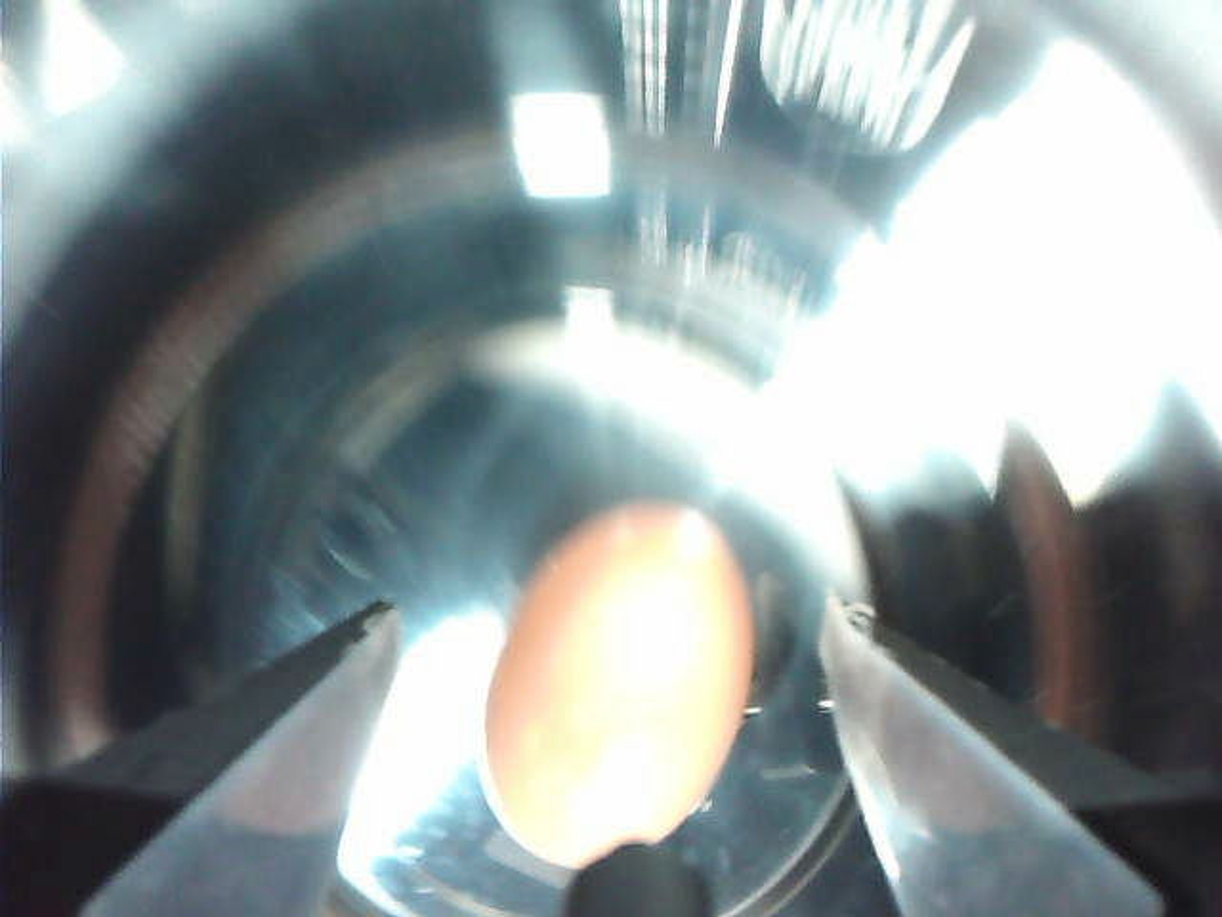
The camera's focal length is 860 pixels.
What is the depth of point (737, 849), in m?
0.190
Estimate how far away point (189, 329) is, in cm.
15.9
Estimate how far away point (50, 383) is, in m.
0.138
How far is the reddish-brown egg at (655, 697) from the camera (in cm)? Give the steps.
Physical span ≈ 4.8 cm
Edge pixels: (504, 645), (739, 726)
Apparent span = √((739 − 504)² + (726 − 645)²) = 249 px
Distance = focal length × physical span ÷ apparent span = 860 × 4.8 ÷ 249 = 16.6 cm
